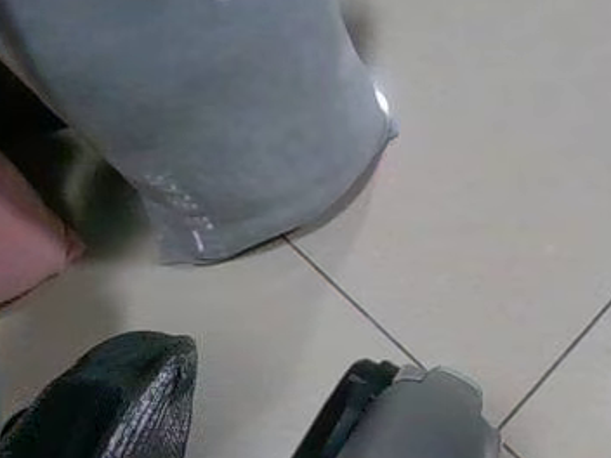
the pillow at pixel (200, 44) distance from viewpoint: 47.0 centimetres
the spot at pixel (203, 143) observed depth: 54.2 centimetres
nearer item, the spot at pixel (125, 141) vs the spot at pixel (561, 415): the spot at pixel (125, 141)
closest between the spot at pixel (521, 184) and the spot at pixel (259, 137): the spot at pixel (259, 137)
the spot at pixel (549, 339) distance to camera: 67.4 centimetres
